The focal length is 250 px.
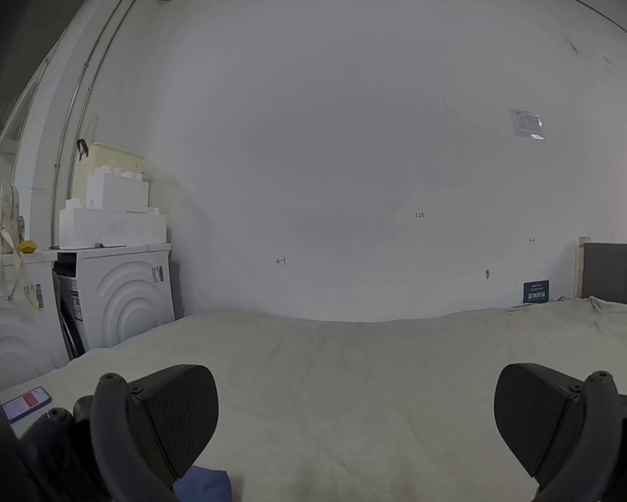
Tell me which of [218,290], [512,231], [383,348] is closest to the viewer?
[383,348]

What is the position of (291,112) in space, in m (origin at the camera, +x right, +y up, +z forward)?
(-0.132, 0.692, 1.159)

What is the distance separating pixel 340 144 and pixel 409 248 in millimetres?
580

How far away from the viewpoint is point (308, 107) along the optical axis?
3.736 ft

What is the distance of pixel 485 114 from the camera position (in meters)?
0.950

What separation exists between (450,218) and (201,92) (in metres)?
1.579

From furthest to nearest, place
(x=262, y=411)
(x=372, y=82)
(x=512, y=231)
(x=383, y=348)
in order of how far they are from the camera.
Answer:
(x=372, y=82) > (x=512, y=231) > (x=383, y=348) > (x=262, y=411)

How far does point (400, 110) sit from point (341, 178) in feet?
1.483

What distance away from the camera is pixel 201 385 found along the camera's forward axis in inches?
3.55

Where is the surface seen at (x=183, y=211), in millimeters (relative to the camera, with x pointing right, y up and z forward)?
(-739, 209, 1314)

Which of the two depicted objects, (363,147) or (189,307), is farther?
(189,307)

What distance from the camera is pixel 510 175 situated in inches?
37.13

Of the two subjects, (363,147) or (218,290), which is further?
(218,290)

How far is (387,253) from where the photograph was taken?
1.092 metres

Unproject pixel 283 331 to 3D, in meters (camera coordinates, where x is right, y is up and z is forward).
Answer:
(-0.123, -0.312, 0.957)

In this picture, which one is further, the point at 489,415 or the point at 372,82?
the point at 372,82

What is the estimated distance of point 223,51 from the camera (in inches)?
48.51

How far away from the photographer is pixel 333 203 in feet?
3.724

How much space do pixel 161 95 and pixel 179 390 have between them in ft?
6.406

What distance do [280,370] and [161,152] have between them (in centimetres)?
143.5

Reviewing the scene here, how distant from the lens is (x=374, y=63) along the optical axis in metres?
1.052

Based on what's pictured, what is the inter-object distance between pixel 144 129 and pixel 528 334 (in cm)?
230.6

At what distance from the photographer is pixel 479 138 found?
38.13 inches
